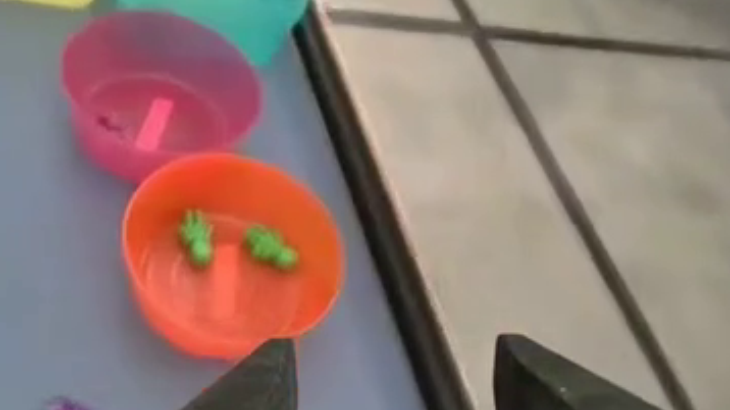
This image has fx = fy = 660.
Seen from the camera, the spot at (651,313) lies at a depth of 6 feet.
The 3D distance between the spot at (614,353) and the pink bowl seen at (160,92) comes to 5 feet.
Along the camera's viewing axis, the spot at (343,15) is 7 feet out.
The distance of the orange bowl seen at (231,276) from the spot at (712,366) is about 6 feet.
